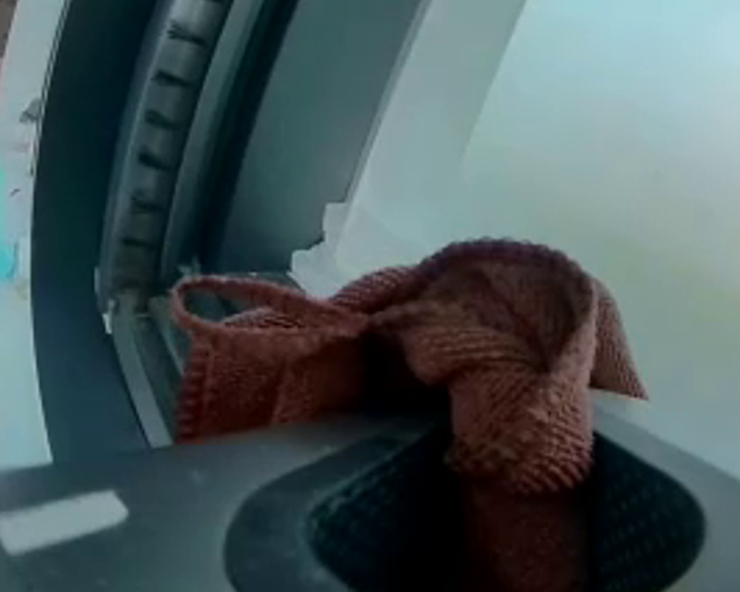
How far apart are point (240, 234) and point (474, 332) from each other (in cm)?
11.3

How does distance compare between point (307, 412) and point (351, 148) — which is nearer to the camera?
point (307, 412)

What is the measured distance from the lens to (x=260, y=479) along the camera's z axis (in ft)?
0.247

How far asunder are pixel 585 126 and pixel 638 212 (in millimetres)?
31

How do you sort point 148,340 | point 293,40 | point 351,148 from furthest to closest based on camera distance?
1. point 351,148
2. point 148,340
3. point 293,40

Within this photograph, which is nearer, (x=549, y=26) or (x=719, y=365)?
(x=719, y=365)

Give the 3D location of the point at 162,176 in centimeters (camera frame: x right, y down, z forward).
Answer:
(-7.5, -3.8, 14.8)

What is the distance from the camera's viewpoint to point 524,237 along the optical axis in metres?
0.123

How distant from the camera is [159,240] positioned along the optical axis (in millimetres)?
160

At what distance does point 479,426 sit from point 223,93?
0.130m

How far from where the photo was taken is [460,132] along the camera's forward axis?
0.137 meters

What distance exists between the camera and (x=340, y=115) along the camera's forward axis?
0.157 m

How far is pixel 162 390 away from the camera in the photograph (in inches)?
5.32

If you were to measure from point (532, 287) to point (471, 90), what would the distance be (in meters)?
0.087

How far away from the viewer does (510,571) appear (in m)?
0.084

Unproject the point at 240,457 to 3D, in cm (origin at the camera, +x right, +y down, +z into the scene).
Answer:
(-2.4, 2.9, 8.1)

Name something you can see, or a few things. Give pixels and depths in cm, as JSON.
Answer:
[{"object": "dark red woven cloth", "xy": [457, 321], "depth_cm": 8.5}, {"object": "ribbed frame channel", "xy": [179, 132], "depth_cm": 14.0}]

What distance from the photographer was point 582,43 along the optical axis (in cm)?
9.8
